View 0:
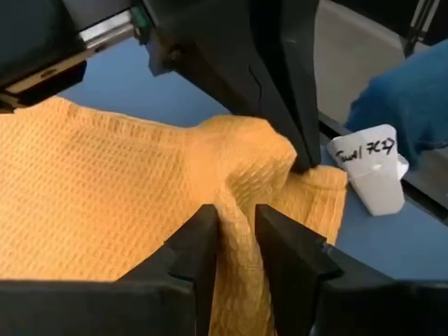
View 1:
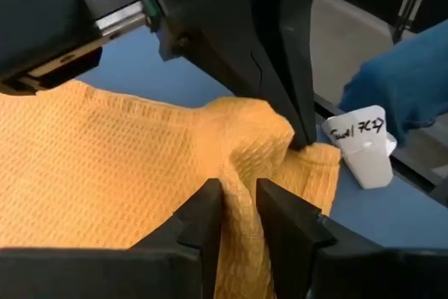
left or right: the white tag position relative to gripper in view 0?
Right.
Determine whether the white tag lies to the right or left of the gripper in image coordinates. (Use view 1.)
Right.
